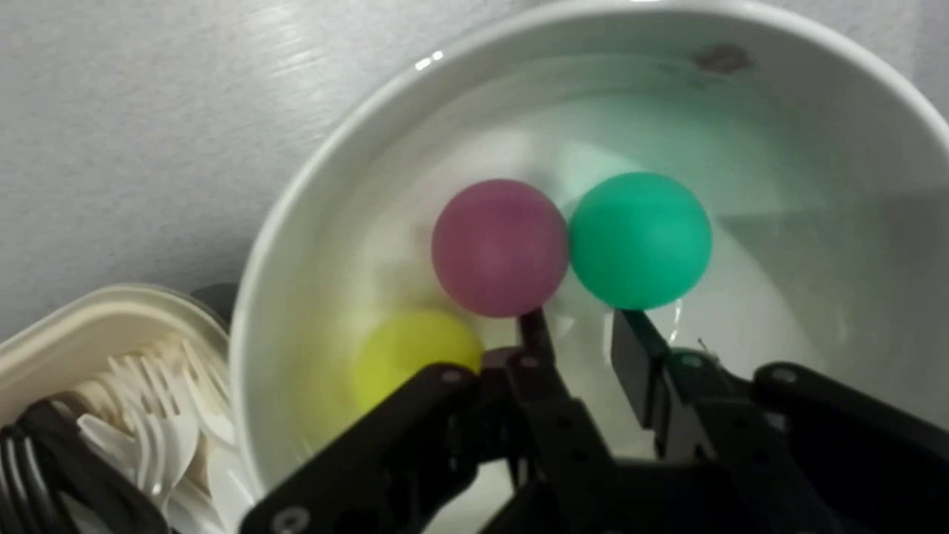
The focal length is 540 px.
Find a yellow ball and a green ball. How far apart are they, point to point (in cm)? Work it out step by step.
Yellow ball: at (416, 348), depth ≈ 15.6 cm
Green ball: at (640, 242), depth ≈ 14.4 cm
Offset in the image plane ≈ 6.8 cm
Depth offset = 15.6 - 14.4 = 1.2 cm
Distance = √(offset in the image plane² + depth offset²) = √(6.8² + 1.2²) = 6.9 cm
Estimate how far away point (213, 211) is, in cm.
18.5
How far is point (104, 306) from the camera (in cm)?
14.2
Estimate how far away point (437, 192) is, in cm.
16.4
